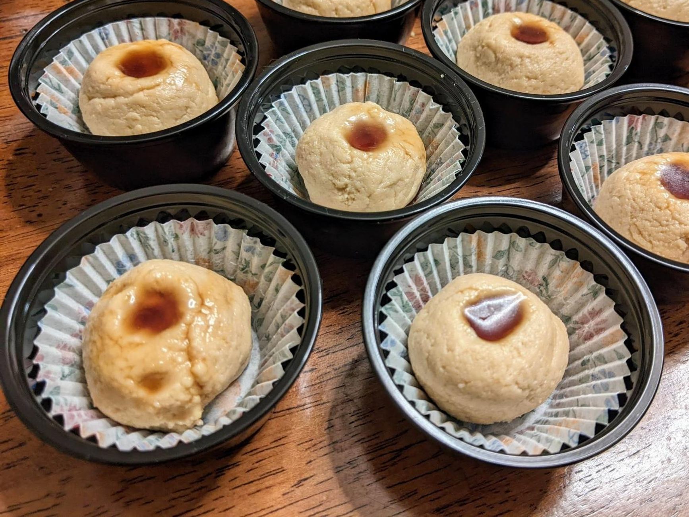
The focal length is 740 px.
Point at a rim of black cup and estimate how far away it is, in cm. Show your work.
Pixel: (471, 449)
Opposite edges: (373, 263), (650, 404)
Size in the image = √((650 - 373)² + (404 - 263)²) = 311 px
True size ≈ 6.9 cm
Depth = focal length · true size / size in the image = 740 · 6.9 / 311 = 16.4 cm
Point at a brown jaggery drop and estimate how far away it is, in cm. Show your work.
Pixel: (495, 315)
Opposite edges: (469, 324), (521, 306)
Size in the image = √((521 - 469)² + (324 - 306)²) = 55 px
True size ≈ 1.3 cm
Depth = focal length · true size / size in the image = 740 · 1.3 / 55 = 17.5 cm
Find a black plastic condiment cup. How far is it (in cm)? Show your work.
Pixel: (573, 249)
Opposite edges: (385, 246), (659, 368)
Size in the image = √((659 - 385)² + (368 - 246)²) = 300 px
True size ≈ 7.3 cm
Depth = focal length · true size / size in the image = 740 · 7.3 / 300 = 18.0 cm
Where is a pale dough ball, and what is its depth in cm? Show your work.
Pixel: (165, 344)
Opposite edges: (101, 411), (227, 279)
Size in the image = √((227 - 101)² + (411 - 279)²) = 182 px
True size ≈ 4.1 cm
Depth = focal length · true size / size in the image = 740 · 4.1 / 182 = 16.7 cm
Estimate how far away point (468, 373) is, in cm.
16.7
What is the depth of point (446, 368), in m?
0.17
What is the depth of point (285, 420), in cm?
18.3
